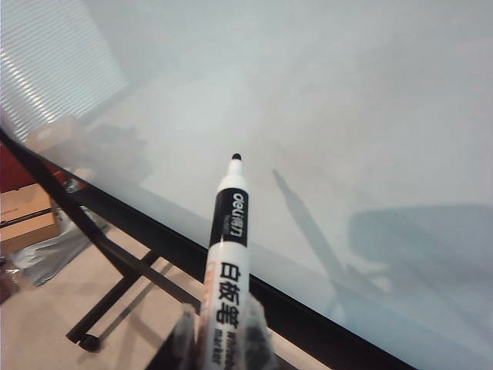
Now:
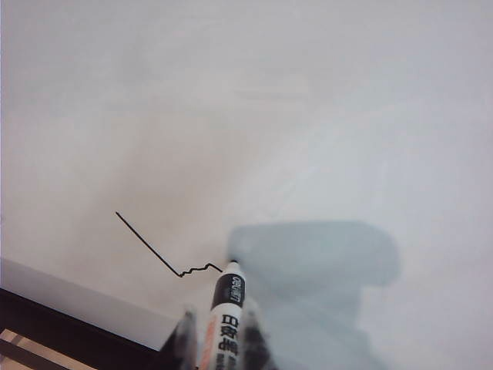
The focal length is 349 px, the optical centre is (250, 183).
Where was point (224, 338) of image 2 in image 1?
on the gripper
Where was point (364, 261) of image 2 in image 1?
out of view
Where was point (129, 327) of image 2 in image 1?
[280, 275]
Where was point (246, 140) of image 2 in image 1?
out of view
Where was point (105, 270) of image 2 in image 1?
[267, 212]
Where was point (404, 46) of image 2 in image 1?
out of view
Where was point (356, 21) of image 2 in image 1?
out of view
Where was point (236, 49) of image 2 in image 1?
out of view
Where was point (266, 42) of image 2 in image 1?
out of view
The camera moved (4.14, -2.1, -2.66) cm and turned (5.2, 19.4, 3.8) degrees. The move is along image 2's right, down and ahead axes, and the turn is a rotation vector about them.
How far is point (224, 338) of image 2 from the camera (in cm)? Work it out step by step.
Match in image 1: it moves with the camera, so can't triangulate
Estimated depth ~ 8.4 cm
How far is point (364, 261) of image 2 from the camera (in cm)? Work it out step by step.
Match in image 1: out of view, so can't triangulate
Estimated depth ~ 15.6 cm
